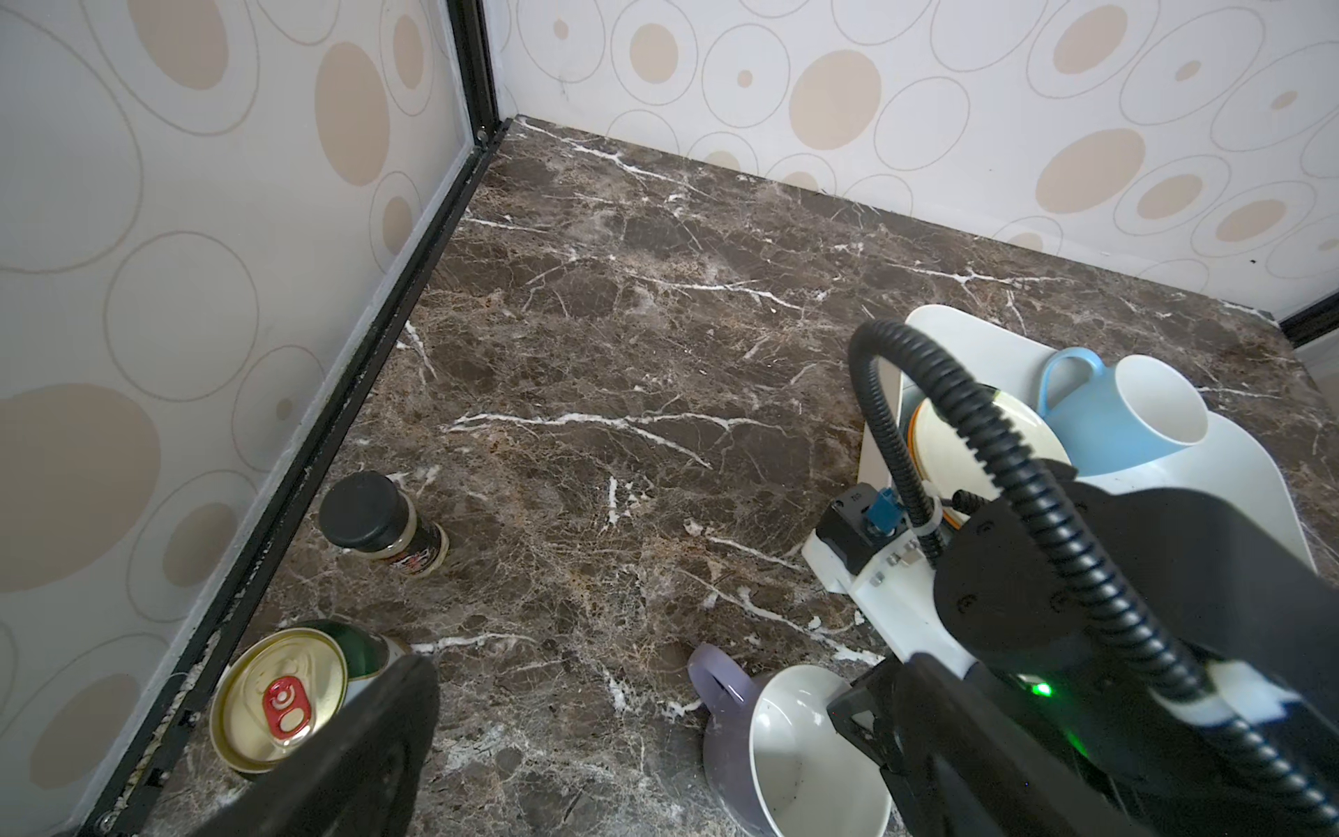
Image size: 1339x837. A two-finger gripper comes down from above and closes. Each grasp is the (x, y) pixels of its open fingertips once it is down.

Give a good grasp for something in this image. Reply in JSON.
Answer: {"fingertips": [[335, 571], [420, 485]]}

